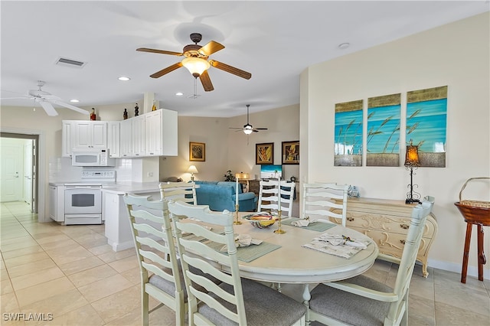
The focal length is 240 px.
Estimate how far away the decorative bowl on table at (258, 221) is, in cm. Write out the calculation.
Edges: (247, 220), (276, 216)
Actual size ≈ 25.3 cm
Apparent size = √((276 - 247)² + (220 - 216)²) = 29 px
Depth = focal length × actual size / apparent size = 240 × 25.3 / 29 = 209.4 cm
